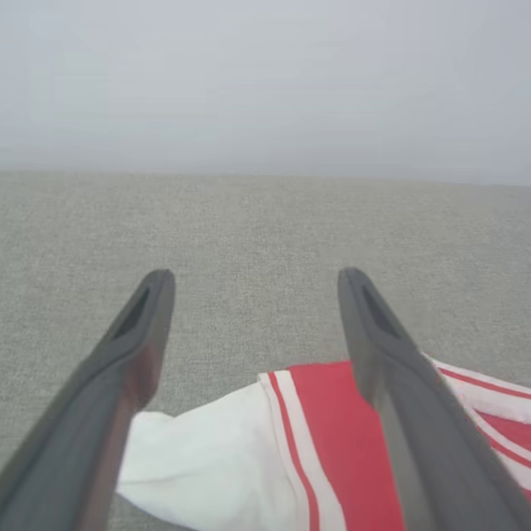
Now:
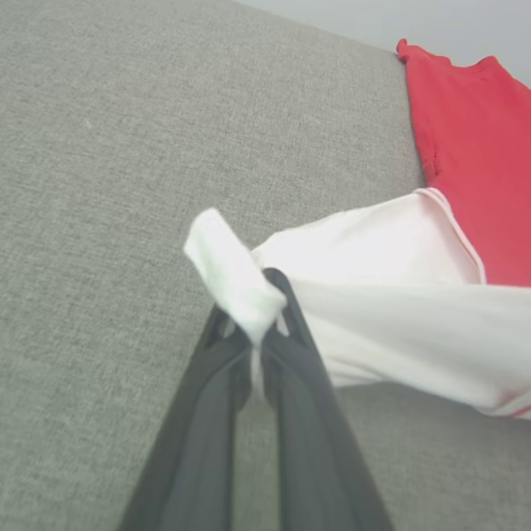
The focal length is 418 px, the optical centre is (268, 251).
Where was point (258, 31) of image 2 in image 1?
[64, 225]
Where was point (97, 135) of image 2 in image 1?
out of view
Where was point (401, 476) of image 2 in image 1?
out of view
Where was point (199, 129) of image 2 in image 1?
out of view
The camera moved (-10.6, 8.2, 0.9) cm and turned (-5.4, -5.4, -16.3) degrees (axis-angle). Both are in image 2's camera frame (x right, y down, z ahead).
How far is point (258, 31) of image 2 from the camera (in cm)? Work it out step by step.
Same point in image 1: (64, 225)
Lens distortion: small
Corrected for the turn = (64, 225) rotated by (5.4, 5.4, 16.3) degrees = (128, 138)
Parallax in x = 128 - 258 = -130 px
Pixels from centre = 128 - 268 = -140 px
Depth = (focal length · move right - pixels from centre · move ahead) / parallax = (418 · (-10.6) - (-140) · 0.9) / (-130) = (-4430.8 - (-126)) / (-130) = -4304.8 / (-130) = 33.1 cm
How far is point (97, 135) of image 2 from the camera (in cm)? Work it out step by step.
Same point in image 1: out of view, so can't triangulate
Depth ≈ 20.3 cm
